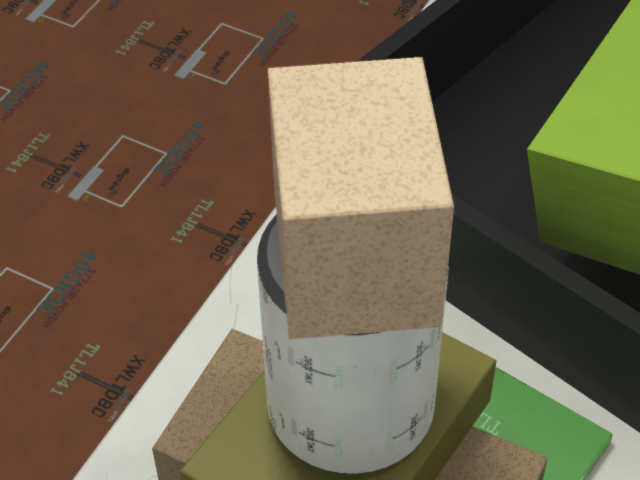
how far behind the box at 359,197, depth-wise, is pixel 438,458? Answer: ~160 mm
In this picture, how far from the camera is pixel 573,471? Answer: ~685 mm
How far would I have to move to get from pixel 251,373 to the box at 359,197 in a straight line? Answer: ~231 mm
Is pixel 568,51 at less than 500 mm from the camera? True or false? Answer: false
